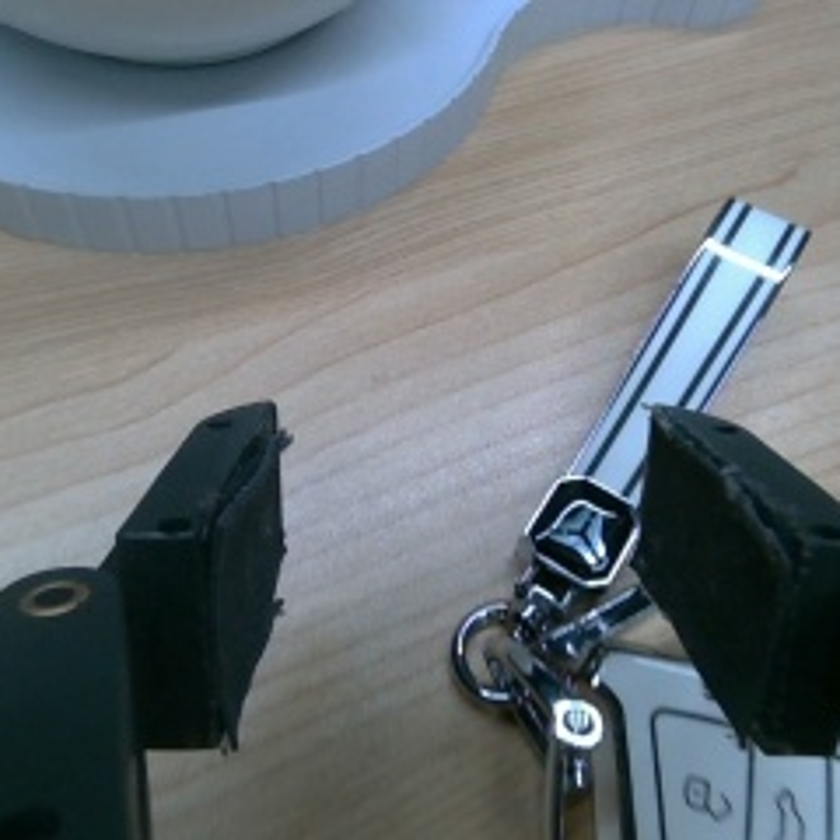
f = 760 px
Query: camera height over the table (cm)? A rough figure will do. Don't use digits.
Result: Twelve centimetres
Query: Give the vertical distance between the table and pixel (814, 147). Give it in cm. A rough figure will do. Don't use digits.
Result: Zero centimetres
